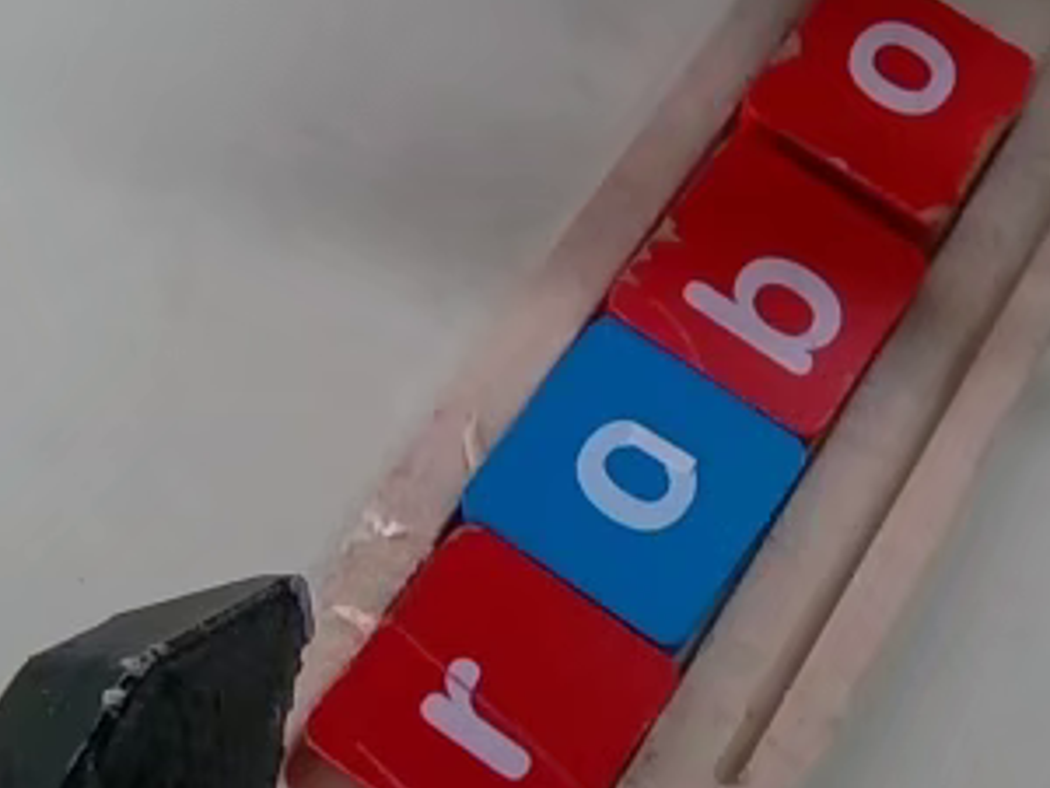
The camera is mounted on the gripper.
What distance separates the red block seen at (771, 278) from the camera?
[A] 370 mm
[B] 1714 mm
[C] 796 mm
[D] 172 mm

D

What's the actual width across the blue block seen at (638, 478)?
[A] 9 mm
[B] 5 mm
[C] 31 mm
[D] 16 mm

C

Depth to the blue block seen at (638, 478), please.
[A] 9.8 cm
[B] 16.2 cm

B

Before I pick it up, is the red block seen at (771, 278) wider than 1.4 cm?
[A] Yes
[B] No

A

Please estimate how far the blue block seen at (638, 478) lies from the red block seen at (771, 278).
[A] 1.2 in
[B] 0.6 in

A

